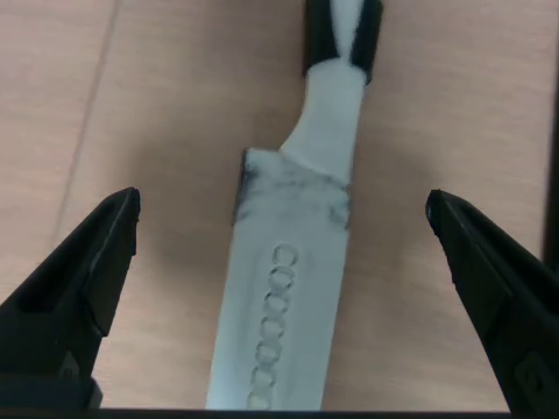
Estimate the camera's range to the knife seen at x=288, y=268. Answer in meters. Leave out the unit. 0.126
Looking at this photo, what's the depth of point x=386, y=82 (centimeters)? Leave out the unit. 15.3
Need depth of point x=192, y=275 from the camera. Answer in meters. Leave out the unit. 0.140
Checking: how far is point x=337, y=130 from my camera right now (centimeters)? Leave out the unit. 13.2
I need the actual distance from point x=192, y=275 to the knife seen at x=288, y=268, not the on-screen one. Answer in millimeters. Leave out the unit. 38
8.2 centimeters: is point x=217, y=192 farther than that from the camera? Yes.
